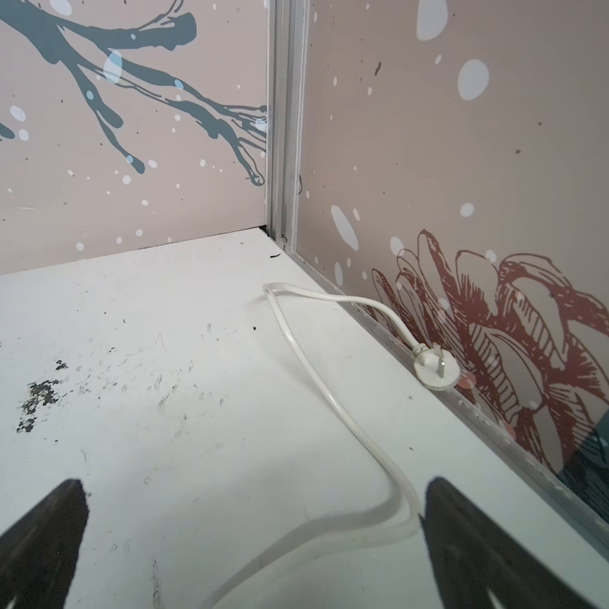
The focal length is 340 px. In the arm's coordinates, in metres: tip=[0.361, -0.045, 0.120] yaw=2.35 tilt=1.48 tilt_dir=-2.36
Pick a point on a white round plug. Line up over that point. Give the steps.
White round plug: pixel (435, 369)
Spot straight below the gripper: below the picture
Error right in the picture: about 0.143 m
Error up in the picture: about 0.144 m
Picture right, in the arm's axes = (cos(yaw), sin(yaw)) = (cos(2.35), sin(2.35)) = (-0.703, 0.711)
Picture up, in the arm's axes = (-sin(yaw), cos(yaw)) = (-0.711, -0.703)
Move = error right * picture right + error up * picture up = 0.143 * (-0.703, 0.711) + 0.144 * (-0.711, -0.703) = (-0.203, 0.000) m
Target = tip + move = (0.361, -0.045) + (-0.203, 0.000) = (0.158, -0.045) m
Distance to move = sqrt((-0.203)^2 + 0.000^2) = 0.203 m
Lined up already (within 0.02 m)? 0.203 >= 0.02, so no
